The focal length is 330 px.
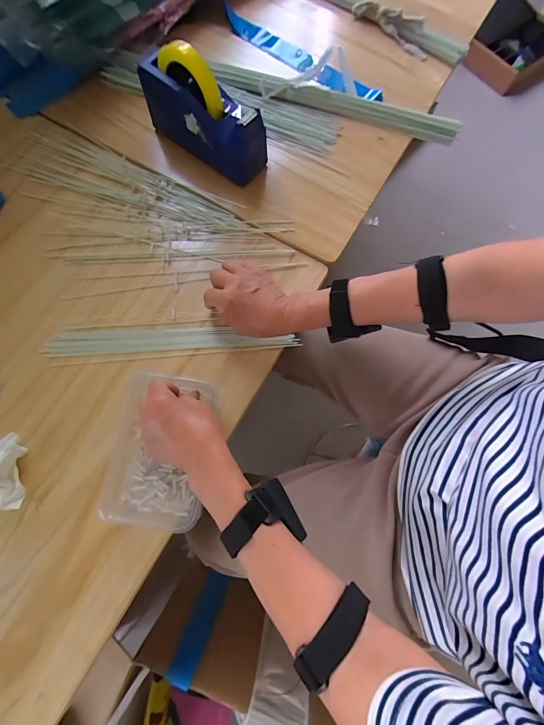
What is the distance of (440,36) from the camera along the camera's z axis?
0.62 metres

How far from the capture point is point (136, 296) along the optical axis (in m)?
0.49

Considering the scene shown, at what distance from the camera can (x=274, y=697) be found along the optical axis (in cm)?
52.2

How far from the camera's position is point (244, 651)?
0.56 meters

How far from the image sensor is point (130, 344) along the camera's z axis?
47.4cm

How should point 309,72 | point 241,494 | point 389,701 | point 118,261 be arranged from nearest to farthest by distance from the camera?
1. point 389,701
2. point 241,494
3. point 118,261
4. point 309,72

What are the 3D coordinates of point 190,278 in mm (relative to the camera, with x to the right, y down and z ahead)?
(-127, -131, 505)

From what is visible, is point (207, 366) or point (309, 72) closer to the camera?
point (207, 366)

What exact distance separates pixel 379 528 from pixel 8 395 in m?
0.52

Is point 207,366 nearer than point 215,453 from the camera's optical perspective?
No

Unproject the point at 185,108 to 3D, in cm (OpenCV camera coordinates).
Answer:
(-12.8, -37.7, 48.3)

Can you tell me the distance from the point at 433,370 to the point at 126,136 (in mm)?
633

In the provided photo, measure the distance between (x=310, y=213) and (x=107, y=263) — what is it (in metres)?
0.33

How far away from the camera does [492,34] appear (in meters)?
1.15

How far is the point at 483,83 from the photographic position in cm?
111.5

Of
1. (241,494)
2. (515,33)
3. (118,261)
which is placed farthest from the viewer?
(515,33)

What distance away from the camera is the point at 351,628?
0.834 feet

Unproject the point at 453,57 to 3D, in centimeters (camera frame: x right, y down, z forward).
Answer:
(33.6, -56.7, 60.4)

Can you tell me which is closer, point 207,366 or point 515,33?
point 207,366

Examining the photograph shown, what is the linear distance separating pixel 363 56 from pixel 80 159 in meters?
0.58

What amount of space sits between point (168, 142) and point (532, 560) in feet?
2.28

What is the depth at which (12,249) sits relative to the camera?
1.685ft

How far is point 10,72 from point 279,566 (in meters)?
0.87
